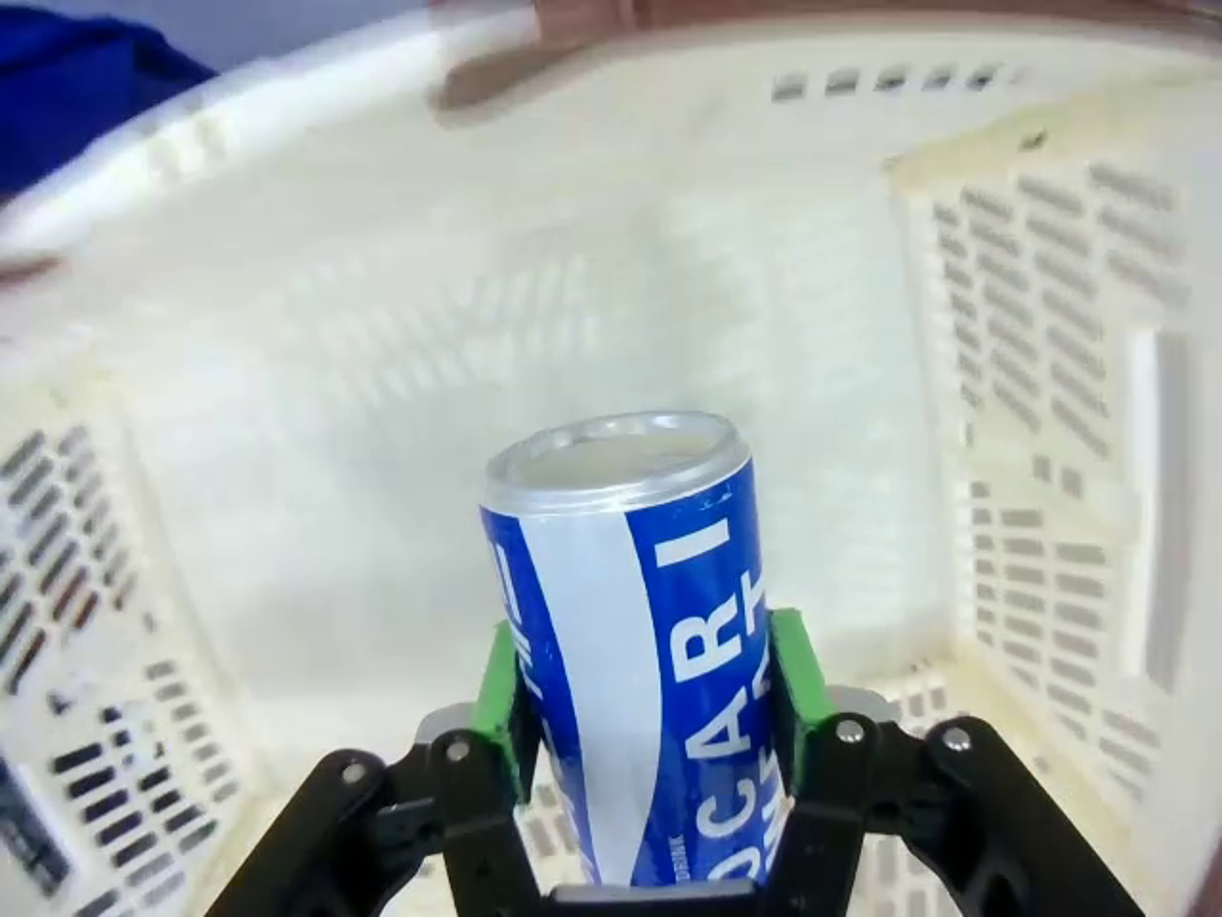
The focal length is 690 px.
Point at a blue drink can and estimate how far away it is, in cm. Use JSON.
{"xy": [621, 526], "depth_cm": 10.4}
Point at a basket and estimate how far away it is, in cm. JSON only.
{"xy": [905, 247], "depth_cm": 25.8}
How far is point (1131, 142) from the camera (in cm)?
11.9
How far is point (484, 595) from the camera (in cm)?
29.1
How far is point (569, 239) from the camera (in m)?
0.26
